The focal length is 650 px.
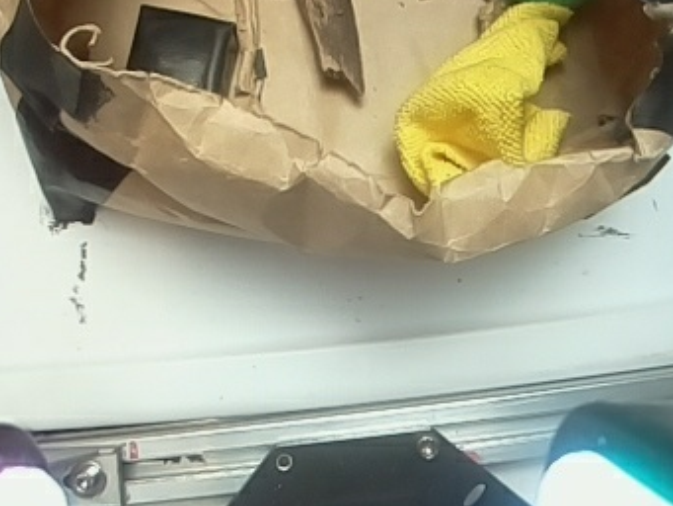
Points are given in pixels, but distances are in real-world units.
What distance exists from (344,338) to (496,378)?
0.07 m

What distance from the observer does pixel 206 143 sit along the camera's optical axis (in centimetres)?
19.5

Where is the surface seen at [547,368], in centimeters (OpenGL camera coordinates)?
(9.4, -5.1, -29.7)

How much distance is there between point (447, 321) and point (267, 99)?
0.13 meters

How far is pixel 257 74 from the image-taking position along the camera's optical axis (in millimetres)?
290

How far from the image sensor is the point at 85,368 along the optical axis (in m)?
0.29

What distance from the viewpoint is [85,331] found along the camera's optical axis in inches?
11.34

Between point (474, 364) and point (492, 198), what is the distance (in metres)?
0.11

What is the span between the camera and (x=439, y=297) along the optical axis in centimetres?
29.5

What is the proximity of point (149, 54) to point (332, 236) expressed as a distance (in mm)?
119

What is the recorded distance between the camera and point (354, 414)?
11.53 inches

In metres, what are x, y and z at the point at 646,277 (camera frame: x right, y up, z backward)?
(0.140, -0.011, -0.301)

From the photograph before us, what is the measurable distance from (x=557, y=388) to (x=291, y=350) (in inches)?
4.73

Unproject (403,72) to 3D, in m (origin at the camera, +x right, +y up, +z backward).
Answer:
(0.031, 0.081, -0.295)

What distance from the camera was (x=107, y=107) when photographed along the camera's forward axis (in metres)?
0.19

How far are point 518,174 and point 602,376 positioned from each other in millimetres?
132

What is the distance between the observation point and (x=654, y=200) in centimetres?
30.3

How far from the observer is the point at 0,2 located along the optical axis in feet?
0.61

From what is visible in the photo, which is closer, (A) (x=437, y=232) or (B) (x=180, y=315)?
(A) (x=437, y=232)

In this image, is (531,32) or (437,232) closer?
(437,232)
